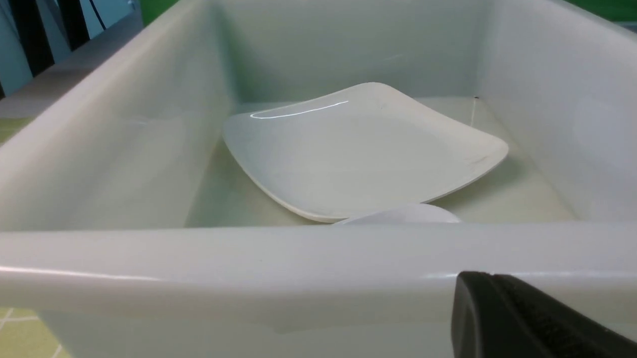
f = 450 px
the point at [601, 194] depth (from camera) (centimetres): 35.3
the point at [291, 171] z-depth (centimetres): 45.8
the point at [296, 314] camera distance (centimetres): 14.2
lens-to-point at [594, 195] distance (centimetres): 36.3
